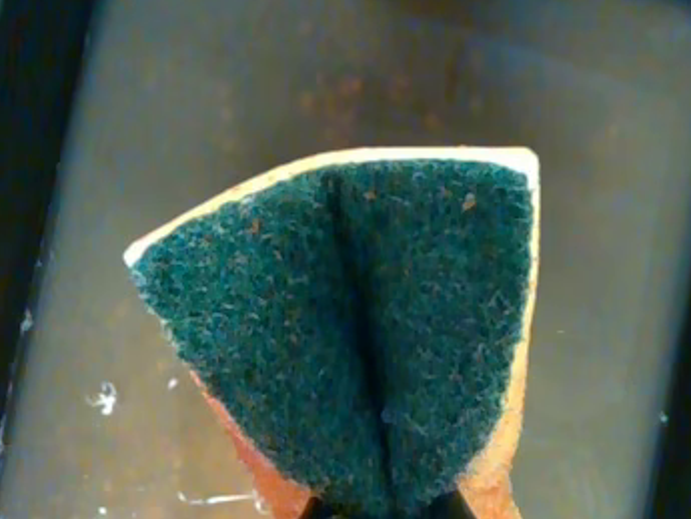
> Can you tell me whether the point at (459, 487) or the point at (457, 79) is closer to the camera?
the point at (459, 487)
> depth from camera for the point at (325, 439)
77 millimetres
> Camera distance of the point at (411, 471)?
77 millimetres
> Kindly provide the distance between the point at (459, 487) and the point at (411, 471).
7 millimetres
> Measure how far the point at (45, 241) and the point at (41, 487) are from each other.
61 millimetres
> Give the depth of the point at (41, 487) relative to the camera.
165 millimetres
